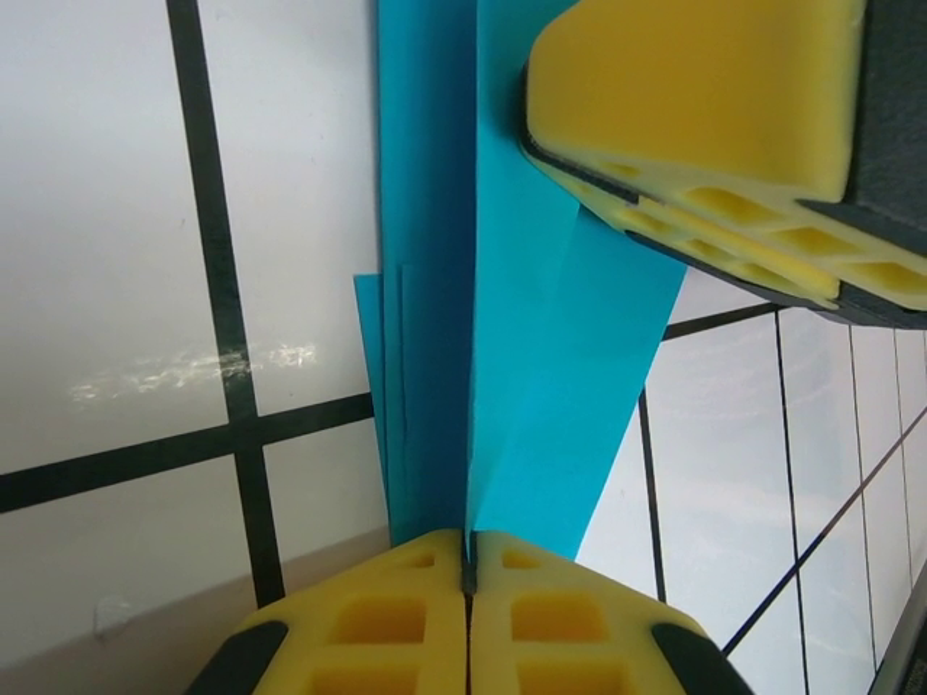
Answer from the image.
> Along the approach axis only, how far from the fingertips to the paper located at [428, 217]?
Around 23 millimeters to go.
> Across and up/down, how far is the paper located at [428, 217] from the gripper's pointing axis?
It's 7 millimeters left and 50 millimeters up in the gripper's frame.
